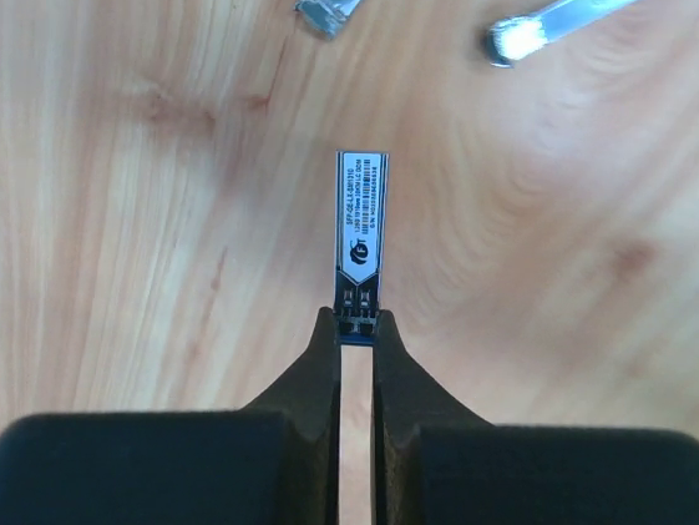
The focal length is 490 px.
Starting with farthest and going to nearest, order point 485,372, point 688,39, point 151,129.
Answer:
point 485,372
point 151,129
point 688,39

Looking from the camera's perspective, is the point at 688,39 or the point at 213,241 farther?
the point at 213,241

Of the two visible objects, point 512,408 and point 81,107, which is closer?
point 81,107

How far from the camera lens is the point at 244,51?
156mm

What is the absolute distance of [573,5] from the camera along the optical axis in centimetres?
12.6

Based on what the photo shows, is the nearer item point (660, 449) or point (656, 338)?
point (660, 449)

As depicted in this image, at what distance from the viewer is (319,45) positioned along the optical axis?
15.2cm

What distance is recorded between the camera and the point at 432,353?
0.654 ft

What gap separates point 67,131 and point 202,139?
0.05 m

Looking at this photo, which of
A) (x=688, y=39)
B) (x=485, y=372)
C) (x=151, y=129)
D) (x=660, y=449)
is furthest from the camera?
(x=485, y=372)

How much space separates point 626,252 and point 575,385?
0.203 ft

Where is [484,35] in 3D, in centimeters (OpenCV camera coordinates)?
(4.0, -6.8, 14.3)

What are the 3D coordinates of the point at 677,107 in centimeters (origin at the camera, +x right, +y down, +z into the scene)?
(10.0, -4.7, 14.4)

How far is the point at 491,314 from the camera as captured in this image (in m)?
0.19

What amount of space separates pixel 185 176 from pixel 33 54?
0.206ft

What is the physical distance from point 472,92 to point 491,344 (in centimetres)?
9.8

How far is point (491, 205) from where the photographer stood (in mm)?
167

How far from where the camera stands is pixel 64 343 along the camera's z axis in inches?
8.95

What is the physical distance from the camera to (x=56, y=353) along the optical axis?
0.756 feet

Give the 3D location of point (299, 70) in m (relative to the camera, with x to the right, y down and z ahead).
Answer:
(-0.016, -0.061, 0.156)

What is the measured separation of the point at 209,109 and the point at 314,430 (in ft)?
0.42

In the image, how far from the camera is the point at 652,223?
0.16m

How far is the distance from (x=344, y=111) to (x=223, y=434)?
137mm
